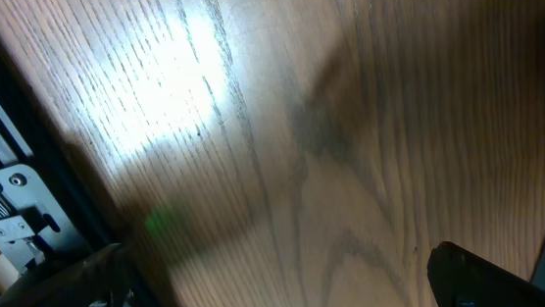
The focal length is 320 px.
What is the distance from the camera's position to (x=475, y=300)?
0.245ft

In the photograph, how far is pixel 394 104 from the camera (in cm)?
18.6

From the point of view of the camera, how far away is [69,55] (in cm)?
19.7

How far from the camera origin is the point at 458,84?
177 millimetres

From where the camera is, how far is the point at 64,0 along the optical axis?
184mm

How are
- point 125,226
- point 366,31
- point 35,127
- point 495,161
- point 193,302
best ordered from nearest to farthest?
point 366,31 < point 495,161 < point 35,127 < point 125,226 < point 193,302

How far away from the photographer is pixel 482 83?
6.88 inches

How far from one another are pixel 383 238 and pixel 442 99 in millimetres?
105

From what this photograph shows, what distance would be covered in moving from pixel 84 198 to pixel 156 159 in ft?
0.217

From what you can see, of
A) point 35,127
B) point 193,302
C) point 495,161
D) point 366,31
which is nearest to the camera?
point 366,31

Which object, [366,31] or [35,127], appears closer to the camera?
[366,31]

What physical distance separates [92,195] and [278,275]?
0.506 ft

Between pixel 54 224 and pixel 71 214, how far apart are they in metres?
0.016

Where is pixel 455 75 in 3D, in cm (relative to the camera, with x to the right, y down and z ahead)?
(10.3, -4.4, 17.4)

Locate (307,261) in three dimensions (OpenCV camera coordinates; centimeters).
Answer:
(2.7, 8.2, 24.4)

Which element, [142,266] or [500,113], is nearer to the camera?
[500,113]

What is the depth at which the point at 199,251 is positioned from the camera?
0.828ft

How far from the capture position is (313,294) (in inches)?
10.14

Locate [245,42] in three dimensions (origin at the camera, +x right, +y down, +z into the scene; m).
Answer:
(-0.015, -0.063, 0.181)

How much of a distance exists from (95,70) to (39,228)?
0.113m

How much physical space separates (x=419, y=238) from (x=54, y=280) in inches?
8.55

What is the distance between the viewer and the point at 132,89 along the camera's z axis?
0.202m
